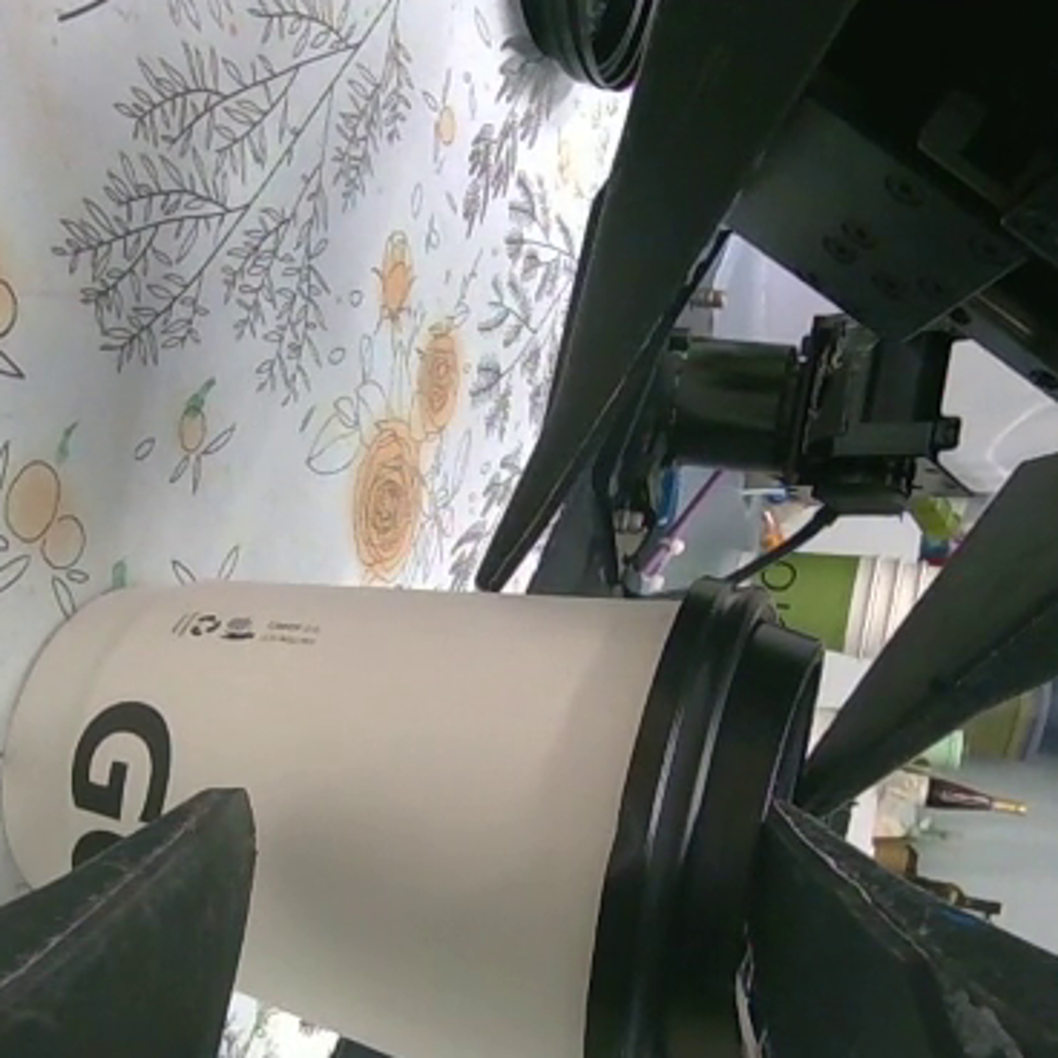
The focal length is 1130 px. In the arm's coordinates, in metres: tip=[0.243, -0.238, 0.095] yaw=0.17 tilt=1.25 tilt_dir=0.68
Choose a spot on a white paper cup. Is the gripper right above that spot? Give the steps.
White paper cup: pixel (441, 751)
Spot straight below the gripper: (428, 806)
Offset right in the picture ≈ 0.001 m
Offset up in the picture ≈ 0.008 m
Picture right, in the arm's axes = (cos(yaw), sin(yaw)) = (cos(0.17), sin(0.17)) = (0.986, 0.169)
Picture up, in the arm's axes = (-sin(yaw), cos(yaw)) = (-0.169, 0.986)
Move = offset right × picture right + offset up × picture up = 0.001 × (0.986, 0.169) + 0.008 × (-0.169, 0.986) = (0.000, 0.008) m
New position = tip + move = (0.243, -0.238) + (0.000, 0.008) = (0.243, -0.230) m
Distance to move = √(0.000² + 0.008²) = 0.008 m
Lined up (within 0.02 m)? 0.008 < 0.02, so yes
